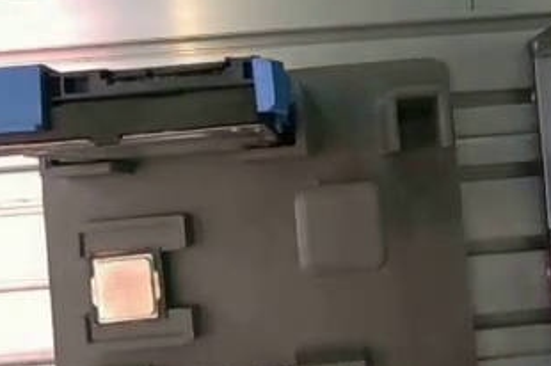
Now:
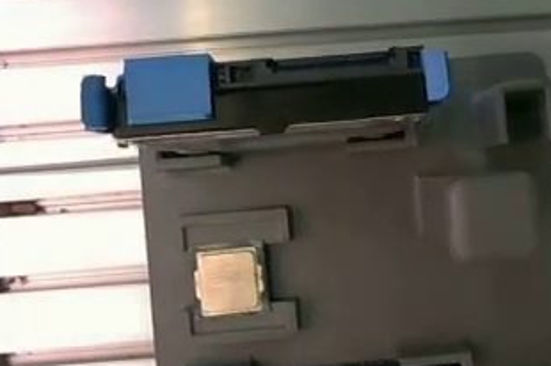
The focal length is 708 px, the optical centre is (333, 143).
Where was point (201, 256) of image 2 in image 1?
[98, 263]
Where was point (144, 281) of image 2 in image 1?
[46, 288]
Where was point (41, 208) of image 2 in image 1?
out of view
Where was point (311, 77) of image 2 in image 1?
[147, 88]
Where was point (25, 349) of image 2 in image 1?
out of view
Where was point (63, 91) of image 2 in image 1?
out of view
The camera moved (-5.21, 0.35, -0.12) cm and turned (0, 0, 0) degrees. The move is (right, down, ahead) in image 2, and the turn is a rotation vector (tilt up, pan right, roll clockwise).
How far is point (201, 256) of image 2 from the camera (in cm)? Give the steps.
Match in image 1: (98, 263)
Lens distortion: small
Without the rotation = (98, 263) rotated by (0, 0, 0) degrees = (98, 263)
Parallax in x = 98 - 201 = -103 px
Pixels from centre = 98 - 333 = -235 px
Depth = (focal length * move right - pixels from centre * move ahead) / parallax = (708 * (-5.21) - (-235) * (-0.12)) / (-103) = (-3688.68 - 28.2) / (-103) = -3716.88 / (-103) = 36.1 cm
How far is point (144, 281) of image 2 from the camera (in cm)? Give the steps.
Match in image 1: (46, 288)
Lens distortion: small
Without the rotation = (46, 288) rotated by (0, 0, 0) degrees = (46, 288)
Parallax in x = 46 - 144 = -98 px
Pixels from centre = 46 - 333 = -287 px
Depth = (focal length * move right - pixels from centre * move ahead) / parallax = (708 * (-5.21) - (-287) * (-0.12)) / (-98) = (-3688.68 - 34.44) / (-98) = -3723.12 / (-98) = 38.0 cm
